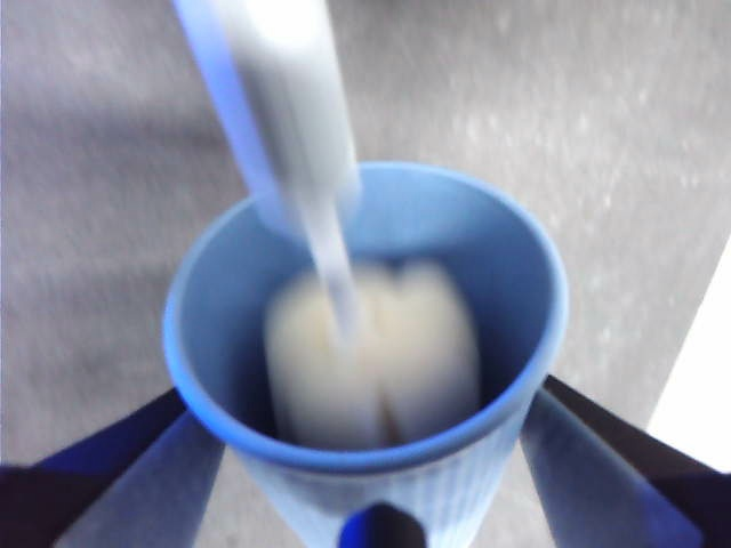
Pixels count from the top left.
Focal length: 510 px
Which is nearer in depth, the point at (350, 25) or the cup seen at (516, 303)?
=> cup seen at (516, 303)
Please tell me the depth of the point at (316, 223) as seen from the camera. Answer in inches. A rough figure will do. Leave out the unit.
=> 4
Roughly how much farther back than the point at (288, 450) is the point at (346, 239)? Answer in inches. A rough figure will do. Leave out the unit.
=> 2
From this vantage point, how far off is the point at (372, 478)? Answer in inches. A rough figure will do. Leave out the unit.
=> 3
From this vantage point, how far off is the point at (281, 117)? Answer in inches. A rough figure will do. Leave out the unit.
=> 5
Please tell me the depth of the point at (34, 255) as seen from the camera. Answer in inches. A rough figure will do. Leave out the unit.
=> 6
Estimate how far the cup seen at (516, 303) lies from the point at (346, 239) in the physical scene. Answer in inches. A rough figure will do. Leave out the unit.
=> 2
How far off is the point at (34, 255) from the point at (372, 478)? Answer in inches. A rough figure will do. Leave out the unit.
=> 5
